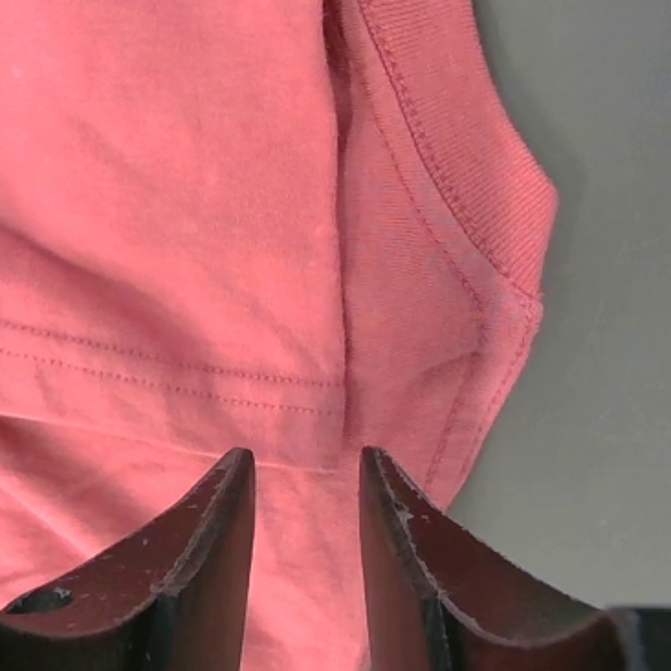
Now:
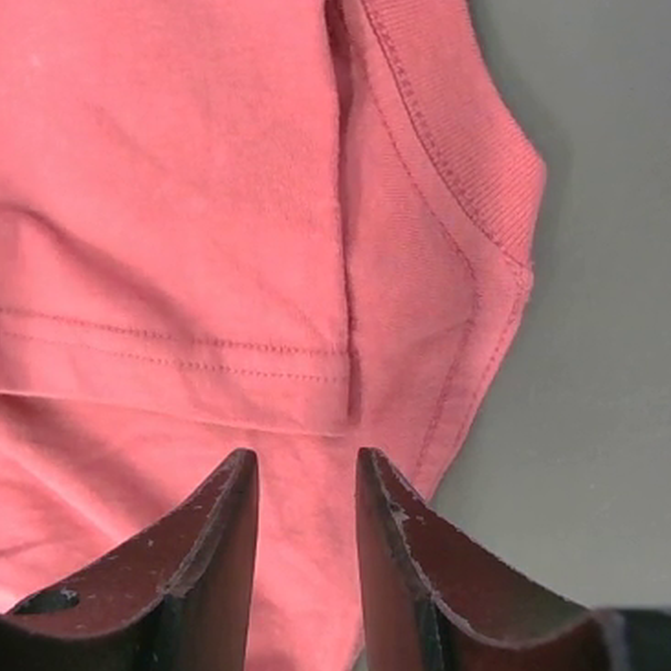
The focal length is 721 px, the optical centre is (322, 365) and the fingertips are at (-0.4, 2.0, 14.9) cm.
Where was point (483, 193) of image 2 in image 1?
[490, 221]
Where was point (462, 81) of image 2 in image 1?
[470, 102]
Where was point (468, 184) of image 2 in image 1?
[475, 211]
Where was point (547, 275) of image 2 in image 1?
[557, 308]
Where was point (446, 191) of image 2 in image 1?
[451, 218]
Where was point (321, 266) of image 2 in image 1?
[318, 294]
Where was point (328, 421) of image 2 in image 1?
[322, 457]
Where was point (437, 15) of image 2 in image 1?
[442, 31]
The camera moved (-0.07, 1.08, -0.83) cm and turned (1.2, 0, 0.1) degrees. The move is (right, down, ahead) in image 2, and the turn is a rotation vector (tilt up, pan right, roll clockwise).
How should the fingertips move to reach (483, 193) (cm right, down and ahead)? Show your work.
In image 1: (490, 221)
Lens distortion: small
Corrected for the turn = (490, 221) rotated by (-1.2, 0, -0.1) degrees = (489, 236)
Shift in y = 236 - 193 = 43 px
Pixels from centre = 236 - 365 = -129 px
Depth = (focal length * move down - pixels from centre * move ahead) / shift = (721 * 1.08 - (-129) * (-0.83)) / 43 = (778.68 - 107.07) / 43 = 671.61 / 43 = 15.6 cm
Right of the camera = (x - centre x) * depth / focal length = (483 - 322) * 15.6 / 721 = 3.5 cm
Down from the camera = (y - centre y) * depth / focal length = (193 - 365) * 15.6 / 721 = -3.7 cm
From the fingertips = (right, down, depth) - fingertips = (3.5, -3.7, 15.6) - (-0.4, 2.0, 14.9) = (3.9, -5.7, 0.7) cm
Would the fingertips close on that exact spot? no
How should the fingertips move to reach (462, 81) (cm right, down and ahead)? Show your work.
In image 1: (470, 102)
Lens distortion: small
Corrected for the turn = (470, 102) rotated by (-1.2, 0, -0.1) degrees = (468, 119)
Shift in y = 119 - 81 = 38 px
Pixels from centre = 119 - 365 = -246 px
Depth = (focal length * move down - pixels from centre * move ahead) / shift = (721 * 1.08 - (-246) * (-0.83)) / 38 = (778.68 - 204.18) / 38 = 574.5 / 38 = 15.1 cm
Right of the camera = (x - centre x) * depth / focal length = (462 - 322) * 15.1 / 721 = 2.9 cm
Down from the camera = (y - centre y) * depth / focal length = (81 - 365) * 15.1 / 721 = -5.9 cm
From the fingertips = (right, down, depth) - fingertips = (2.9, -5.9, 15.1) - (-0.4, 2.0, 14.9) = (3.3, -7.9, 0.2) cm
Would the fingertips close on that exact spot? no
